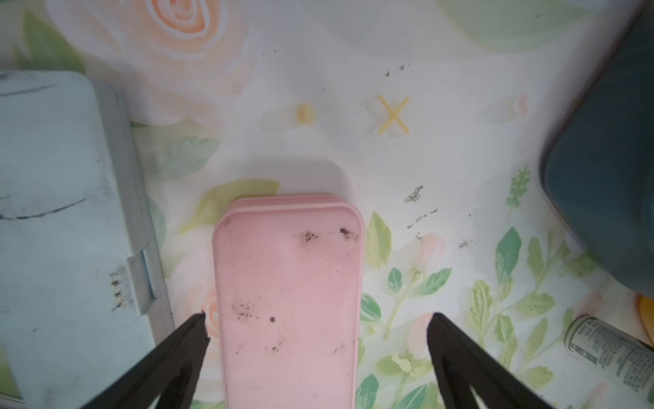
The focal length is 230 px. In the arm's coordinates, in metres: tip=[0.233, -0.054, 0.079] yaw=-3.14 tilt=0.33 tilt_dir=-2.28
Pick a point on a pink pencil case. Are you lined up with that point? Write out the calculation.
Pink pencil case: at (287, 242)
Spot straight below the gripper: (305, 276)
Offset right in the picture ~ -0.010 m
Offset up in the picture ~ 0.021 m
Picture right, in the arm's axes = (cos(yaw), sin(yaw)) = (cos(-3.14), sin(-3.14)) = (-1.000, -0.002)
Picture up, in the arm's axes = (-sin(yaw), cos(yaw)) = (0.002, -1.000)
Move = offset right * picture right + offset up * picture up = -0.010 * (-1.000, -0.002) + 0.021 * (0.002, -1.000) = (0.010, -0.021) m
Target = tip + move = (0.233, -0.054) + (0.010, -0.021) = (0.243, -0.075) m
Length of the move = sqrt(0.010**2 + (-0.021)**2) = 0.023 m
Lined up (within 0.02 m)? 0.023 >= 0.02, so no
